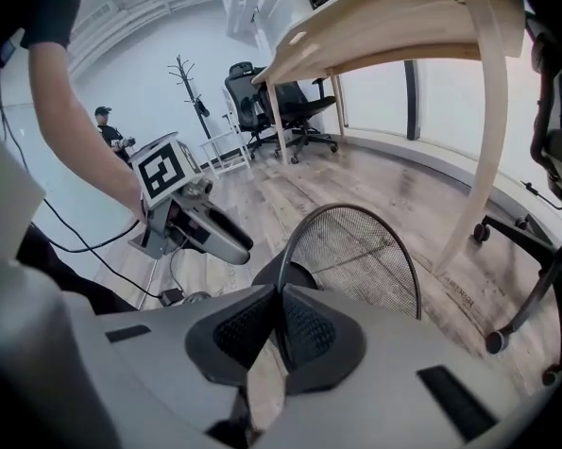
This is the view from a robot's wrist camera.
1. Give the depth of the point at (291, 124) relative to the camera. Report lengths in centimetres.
123cm
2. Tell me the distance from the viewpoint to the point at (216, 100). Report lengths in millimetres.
1518mm
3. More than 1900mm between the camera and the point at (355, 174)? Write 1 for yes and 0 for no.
0
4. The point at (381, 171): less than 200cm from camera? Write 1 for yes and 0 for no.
1
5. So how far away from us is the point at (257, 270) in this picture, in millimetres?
508mm
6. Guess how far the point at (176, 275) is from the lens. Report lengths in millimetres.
587mm
